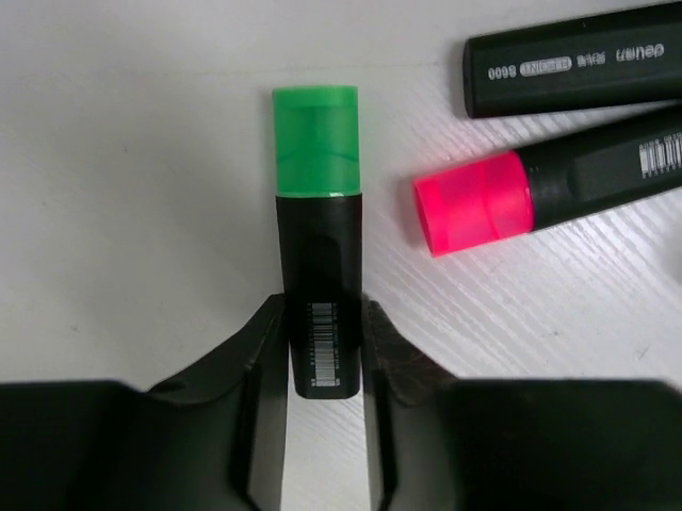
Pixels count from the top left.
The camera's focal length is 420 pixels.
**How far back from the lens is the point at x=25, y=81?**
13.4 centimetres from the camera.

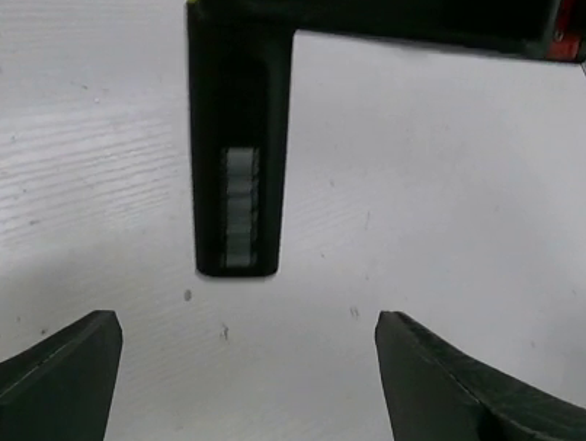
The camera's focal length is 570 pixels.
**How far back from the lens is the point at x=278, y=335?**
30.3 centimetres from the camera.

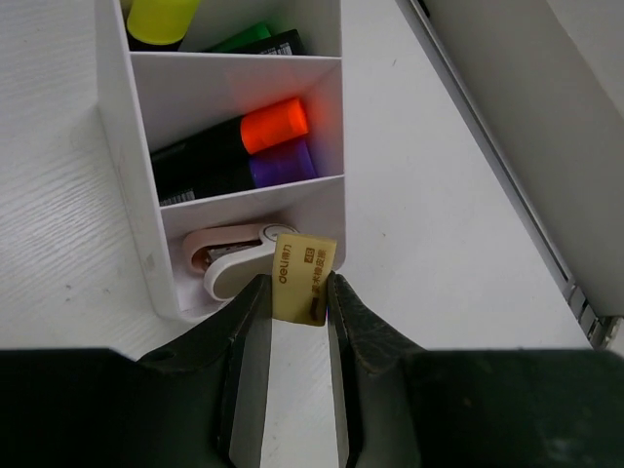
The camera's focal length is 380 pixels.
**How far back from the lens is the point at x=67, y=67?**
22.1 centimetres from the camera.

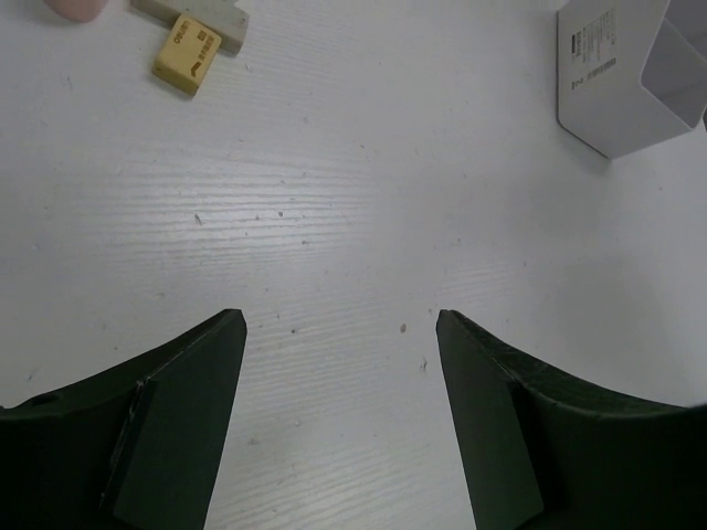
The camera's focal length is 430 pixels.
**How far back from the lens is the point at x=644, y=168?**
46.7 centimetres from the camera.

